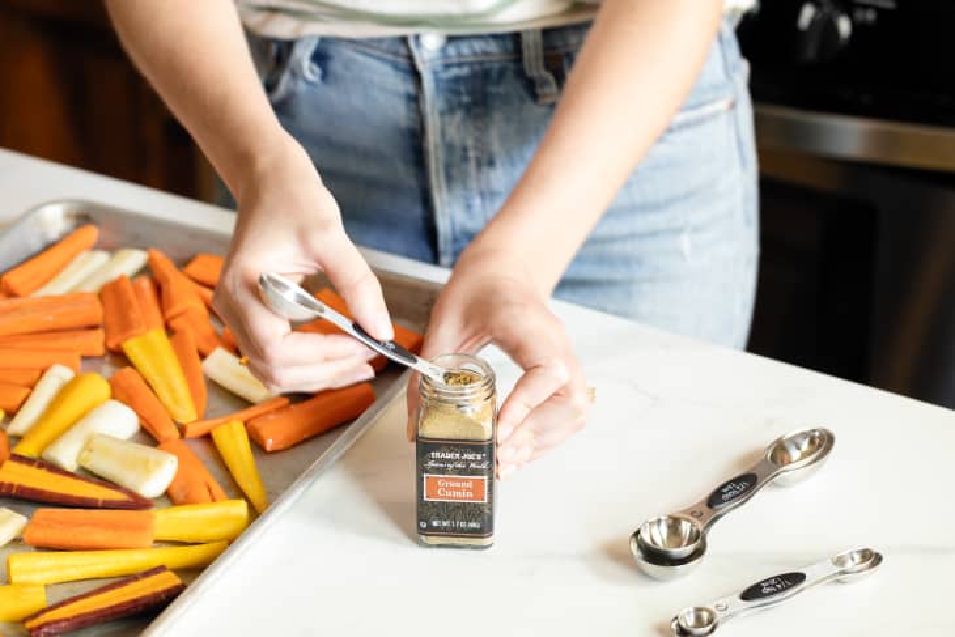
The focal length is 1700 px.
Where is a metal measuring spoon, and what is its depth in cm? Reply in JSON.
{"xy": [725, 499], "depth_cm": 90.1}
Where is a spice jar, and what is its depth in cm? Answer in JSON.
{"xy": [457, 454], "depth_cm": 85.6}
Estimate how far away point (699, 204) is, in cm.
121.7
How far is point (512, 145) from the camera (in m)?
1.177
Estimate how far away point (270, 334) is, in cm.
92.2
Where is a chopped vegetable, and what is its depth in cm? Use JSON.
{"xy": [106, 563], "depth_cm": 89.1}
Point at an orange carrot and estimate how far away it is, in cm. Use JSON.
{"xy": [89, 529], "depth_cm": 90.7}
